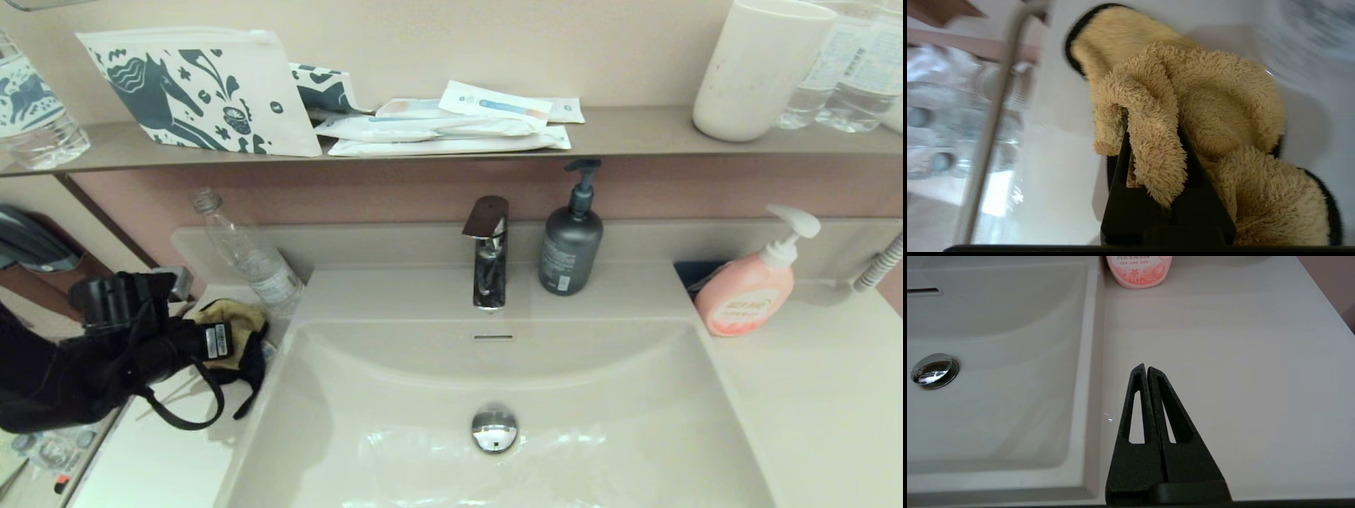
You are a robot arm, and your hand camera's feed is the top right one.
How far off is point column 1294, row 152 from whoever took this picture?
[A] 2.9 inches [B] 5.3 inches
[B]
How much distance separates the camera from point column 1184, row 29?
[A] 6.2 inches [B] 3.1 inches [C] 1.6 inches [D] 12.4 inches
[A]
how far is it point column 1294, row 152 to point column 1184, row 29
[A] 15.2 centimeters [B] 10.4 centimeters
[B]
